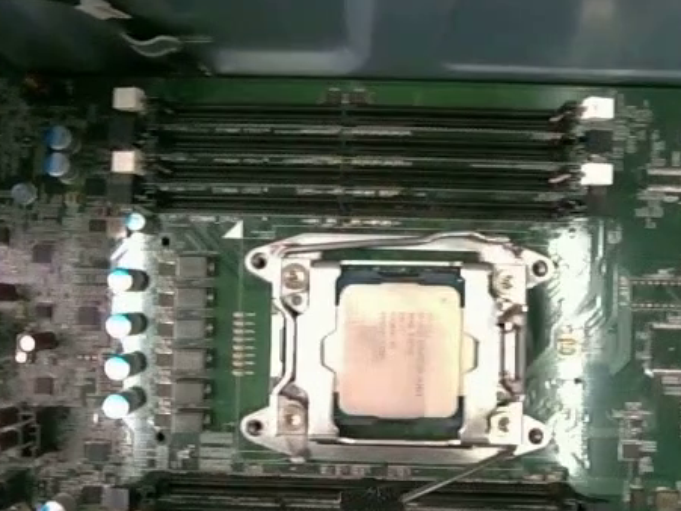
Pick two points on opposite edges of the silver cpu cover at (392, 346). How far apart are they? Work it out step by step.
Physical size ≈ 8.3 cm
Edges: (273, 343), (525, 350)
Size in the image = sqrt((525 - 273)^2 + (350 - 343)^2) = 252 px
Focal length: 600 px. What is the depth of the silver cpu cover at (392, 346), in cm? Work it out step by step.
Depth = focal length * physical size / size in the image = 600 * 8.3 / 252 = 19.8 cm
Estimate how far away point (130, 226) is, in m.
0.195
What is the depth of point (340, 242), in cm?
19.7
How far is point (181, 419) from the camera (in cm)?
19.6
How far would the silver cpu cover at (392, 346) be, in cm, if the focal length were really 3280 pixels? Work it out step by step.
Depth = focal length * physical size / size in the image = 3280 * 8.3 / 252 = 108.0 cm
